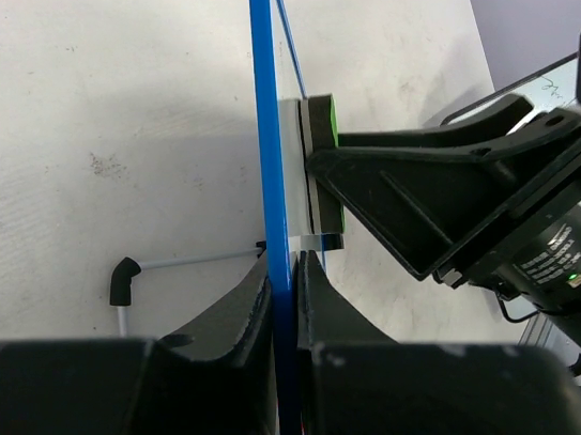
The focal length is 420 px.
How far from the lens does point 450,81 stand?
1.797 ft

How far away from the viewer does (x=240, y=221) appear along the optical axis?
0.294 meters

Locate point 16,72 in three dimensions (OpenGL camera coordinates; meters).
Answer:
(-0.136, 0.072, -0.211)

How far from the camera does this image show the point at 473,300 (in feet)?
1.727

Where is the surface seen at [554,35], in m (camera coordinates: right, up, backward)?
(0.402, 0.277, -0.614)

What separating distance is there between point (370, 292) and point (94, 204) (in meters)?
0.250

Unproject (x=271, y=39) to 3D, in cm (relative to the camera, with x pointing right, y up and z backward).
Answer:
(-0.5, 5.0, -11.8)

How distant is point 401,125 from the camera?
0.452 meters

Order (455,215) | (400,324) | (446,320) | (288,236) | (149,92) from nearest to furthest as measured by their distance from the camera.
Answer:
(288,236) < (455,215) < (149,92) < (400,324) < (446,320)

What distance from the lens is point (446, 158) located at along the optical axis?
0.617ft

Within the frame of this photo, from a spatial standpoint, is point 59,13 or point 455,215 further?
point 59,13

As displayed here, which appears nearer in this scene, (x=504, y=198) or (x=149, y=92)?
(x=504, y=198)

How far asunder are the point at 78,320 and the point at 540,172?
231 millimetres

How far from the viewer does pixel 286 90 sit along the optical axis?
14.8 cm

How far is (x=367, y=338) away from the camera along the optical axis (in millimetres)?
74

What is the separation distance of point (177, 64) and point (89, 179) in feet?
0.315

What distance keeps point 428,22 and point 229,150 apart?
14.71 inches

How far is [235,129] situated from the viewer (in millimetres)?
299

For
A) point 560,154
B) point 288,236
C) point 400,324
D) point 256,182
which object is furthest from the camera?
point 400,324

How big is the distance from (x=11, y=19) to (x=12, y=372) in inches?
9.50

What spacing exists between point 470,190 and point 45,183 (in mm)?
208

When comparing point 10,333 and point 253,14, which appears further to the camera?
point 10,333

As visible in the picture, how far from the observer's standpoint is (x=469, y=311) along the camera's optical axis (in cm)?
51.4
